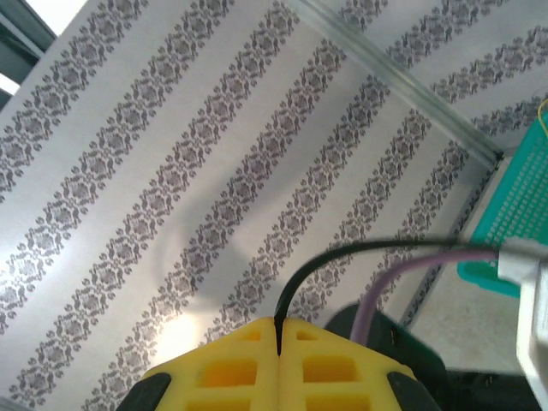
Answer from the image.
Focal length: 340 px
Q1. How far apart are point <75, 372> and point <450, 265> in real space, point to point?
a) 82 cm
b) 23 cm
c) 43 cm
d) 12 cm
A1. a) 82 cm

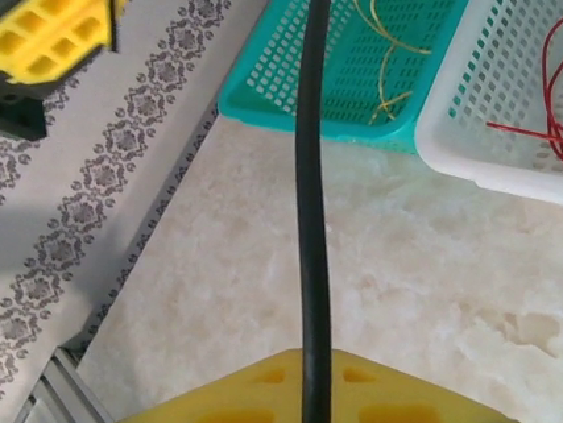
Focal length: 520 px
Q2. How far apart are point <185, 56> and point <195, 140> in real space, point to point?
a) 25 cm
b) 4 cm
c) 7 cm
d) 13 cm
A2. d) 13 cm

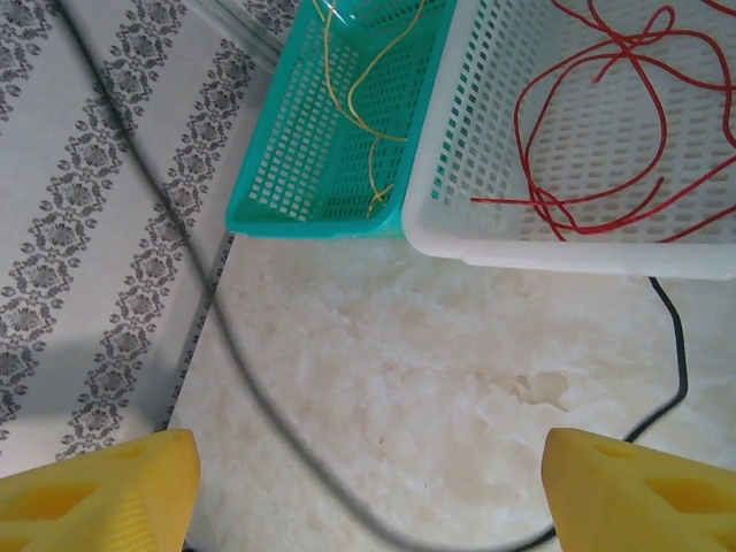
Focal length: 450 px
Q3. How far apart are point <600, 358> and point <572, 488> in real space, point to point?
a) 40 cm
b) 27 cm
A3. b) 27 cm

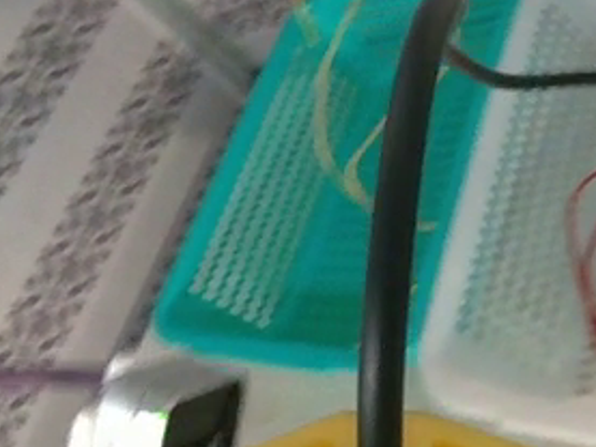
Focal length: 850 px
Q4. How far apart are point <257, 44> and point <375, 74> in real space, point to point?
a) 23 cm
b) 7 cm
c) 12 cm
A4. a) 23 cm

